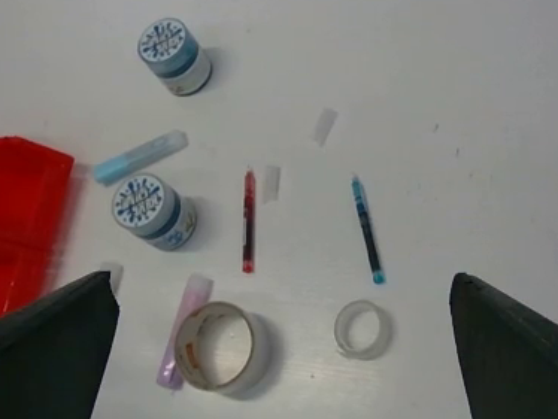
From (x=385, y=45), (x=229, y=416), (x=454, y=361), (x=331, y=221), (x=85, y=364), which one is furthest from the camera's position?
(x=385, y=45)

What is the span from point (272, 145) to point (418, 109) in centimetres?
16.7

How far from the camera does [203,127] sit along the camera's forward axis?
70.6 centimetres

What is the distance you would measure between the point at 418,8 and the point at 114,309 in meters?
0.616

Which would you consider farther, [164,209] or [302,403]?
[164,209]

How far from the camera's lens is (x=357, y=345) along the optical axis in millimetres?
555

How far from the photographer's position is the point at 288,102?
68.1cm

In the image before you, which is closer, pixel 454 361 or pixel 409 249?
pixel 454 361

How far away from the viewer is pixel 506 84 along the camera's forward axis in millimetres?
603

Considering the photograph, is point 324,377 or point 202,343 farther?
point 202,343

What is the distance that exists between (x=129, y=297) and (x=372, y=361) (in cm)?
27.9

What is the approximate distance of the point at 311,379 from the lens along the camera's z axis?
0.559 meters

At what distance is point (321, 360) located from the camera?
563 millimetres

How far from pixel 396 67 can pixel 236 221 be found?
0.811ft

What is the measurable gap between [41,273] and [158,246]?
0.150 metres

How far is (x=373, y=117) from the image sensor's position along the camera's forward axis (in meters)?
0.639

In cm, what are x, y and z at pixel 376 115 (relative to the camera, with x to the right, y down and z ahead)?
(10.7, -10.3, 63.9)

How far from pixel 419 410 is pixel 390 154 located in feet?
0.849

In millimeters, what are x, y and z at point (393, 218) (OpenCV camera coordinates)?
(116, 9, 590)

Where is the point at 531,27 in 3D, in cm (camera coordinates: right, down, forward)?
(27.2, -19.6, 61.6)

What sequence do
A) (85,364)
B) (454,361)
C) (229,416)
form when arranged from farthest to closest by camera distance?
(229,416) → (454,361) → (85,364)

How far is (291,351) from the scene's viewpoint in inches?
22.65

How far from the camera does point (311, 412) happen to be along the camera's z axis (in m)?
0.548
